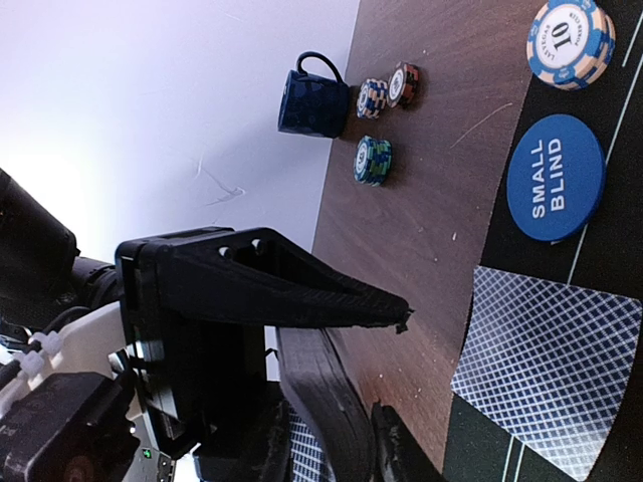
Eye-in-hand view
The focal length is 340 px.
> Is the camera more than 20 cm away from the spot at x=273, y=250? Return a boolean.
false
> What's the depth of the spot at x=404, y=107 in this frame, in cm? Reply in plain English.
The spot at x=404, y=107 sits 26.1 cm from the camera.
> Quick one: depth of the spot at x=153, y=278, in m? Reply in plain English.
The estimated depth of the spot at x=153, y=278 from the camera is 0.102 m.
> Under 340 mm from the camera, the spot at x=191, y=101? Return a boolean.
false
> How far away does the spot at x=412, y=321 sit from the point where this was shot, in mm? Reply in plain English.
From the viewpoint of this photo, the spot at x=412, y=321 is 211 mm away.
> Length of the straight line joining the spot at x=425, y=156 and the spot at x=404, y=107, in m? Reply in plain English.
Going straight from the spot at x=425, y=156 to the spot at x=404, y=107 covers 0.065 m.
